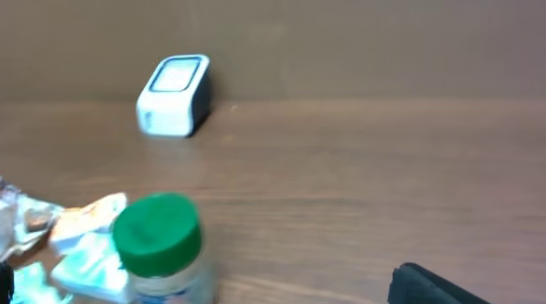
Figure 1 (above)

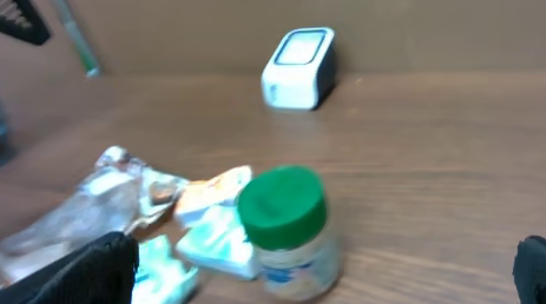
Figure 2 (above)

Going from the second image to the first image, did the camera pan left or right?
Right.

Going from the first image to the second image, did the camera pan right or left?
Left.

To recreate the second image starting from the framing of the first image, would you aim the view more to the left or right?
Left.

